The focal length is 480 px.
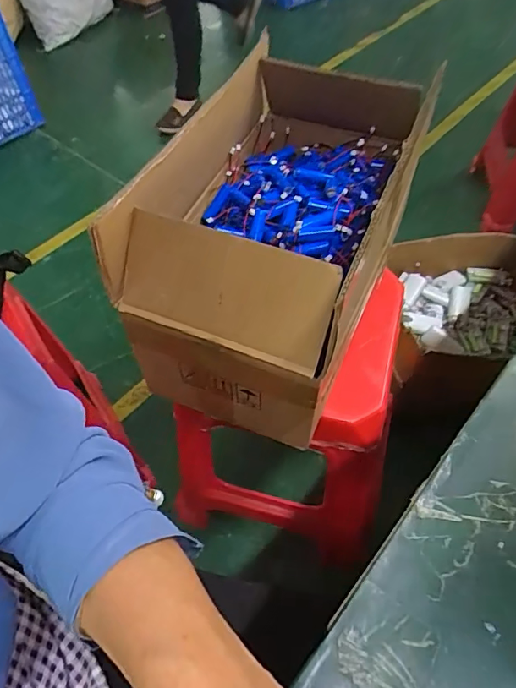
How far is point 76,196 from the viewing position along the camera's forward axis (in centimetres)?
178.8

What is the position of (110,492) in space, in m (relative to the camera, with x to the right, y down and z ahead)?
(-0.075, 0.076, 0.246)

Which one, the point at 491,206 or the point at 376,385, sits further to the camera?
the point at 491,206

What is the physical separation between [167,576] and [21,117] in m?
1.98

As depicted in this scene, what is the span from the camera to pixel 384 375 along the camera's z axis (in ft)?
1.96

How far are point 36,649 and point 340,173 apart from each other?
547mm

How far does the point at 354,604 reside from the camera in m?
0.23

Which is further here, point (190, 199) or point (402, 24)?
point (402, 24)

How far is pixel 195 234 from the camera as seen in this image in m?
0.43

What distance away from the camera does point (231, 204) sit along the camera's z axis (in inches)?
22.69

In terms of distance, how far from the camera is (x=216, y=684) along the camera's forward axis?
16.8cm

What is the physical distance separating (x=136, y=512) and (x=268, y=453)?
83.8 centimetres

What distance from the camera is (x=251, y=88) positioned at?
0.60m

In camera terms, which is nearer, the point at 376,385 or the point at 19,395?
the point at 19,395

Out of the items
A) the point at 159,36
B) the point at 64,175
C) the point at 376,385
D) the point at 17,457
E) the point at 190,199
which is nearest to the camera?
the point at 17,457

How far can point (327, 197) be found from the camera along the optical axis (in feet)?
1.77

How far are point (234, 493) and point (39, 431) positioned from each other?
0.63m

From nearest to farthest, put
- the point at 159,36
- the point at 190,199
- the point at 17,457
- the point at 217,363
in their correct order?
the point at 17,457 < the point at 217,363 < the point at 190,199 < the point at 159,36

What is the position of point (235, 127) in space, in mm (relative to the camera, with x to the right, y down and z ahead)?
(-26, -251, 559)

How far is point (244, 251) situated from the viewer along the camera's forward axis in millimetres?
419

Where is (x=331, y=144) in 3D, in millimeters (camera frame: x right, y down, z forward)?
(99, -271, 654)

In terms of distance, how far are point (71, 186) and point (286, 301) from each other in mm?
1628
